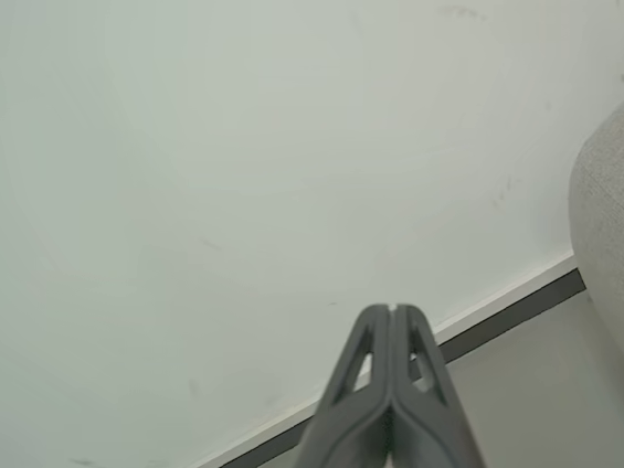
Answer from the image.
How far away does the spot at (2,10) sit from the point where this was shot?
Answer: around 65.2 centimeters
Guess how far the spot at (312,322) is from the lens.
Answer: around 80.4 centimeters
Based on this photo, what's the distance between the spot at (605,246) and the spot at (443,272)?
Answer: around 39.4 centimeters
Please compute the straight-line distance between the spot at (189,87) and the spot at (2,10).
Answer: around 20.4 centimeters
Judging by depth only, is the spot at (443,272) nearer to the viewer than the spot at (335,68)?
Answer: no
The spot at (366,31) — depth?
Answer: around 62.4 centimeters
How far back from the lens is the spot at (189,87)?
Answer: around 67.1 centimeters
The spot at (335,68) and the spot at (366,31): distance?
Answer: around 5.4 centimeters
